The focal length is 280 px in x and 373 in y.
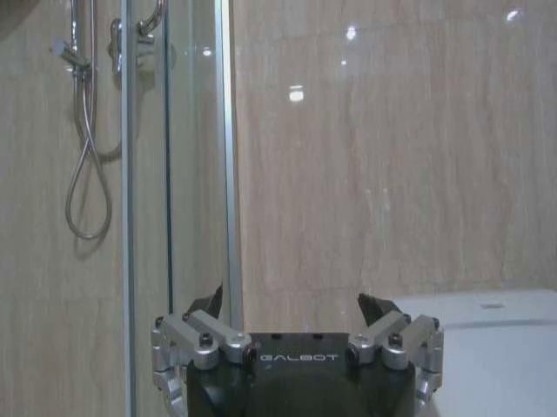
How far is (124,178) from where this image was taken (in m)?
0.393

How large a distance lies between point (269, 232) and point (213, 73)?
382 millimetres

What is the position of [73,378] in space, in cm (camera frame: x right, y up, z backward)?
(-60.1, -36.2, -82.0)

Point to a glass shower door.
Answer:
(149, 191)

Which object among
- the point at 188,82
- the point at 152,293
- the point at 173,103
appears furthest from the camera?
the point at 188,82

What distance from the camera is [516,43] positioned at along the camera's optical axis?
81.4cm

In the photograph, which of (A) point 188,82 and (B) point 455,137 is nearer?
(A) point 188,82

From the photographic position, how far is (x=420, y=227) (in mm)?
808

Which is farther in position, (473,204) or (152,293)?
(473,204)

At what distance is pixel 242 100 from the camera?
881 millimetres

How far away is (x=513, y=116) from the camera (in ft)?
2.599

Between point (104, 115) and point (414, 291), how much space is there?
40.09 inches

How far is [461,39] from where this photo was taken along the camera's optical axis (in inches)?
33.07

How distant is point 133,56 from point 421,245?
2.529ft

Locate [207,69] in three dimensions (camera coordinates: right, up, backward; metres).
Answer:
(-0.196, 0.288, -0.756)

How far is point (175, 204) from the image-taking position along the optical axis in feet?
1.542

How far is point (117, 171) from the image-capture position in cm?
86.7

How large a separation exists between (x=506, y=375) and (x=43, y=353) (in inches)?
44.48

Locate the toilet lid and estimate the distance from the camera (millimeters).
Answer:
(505, 348), 445 millimeters
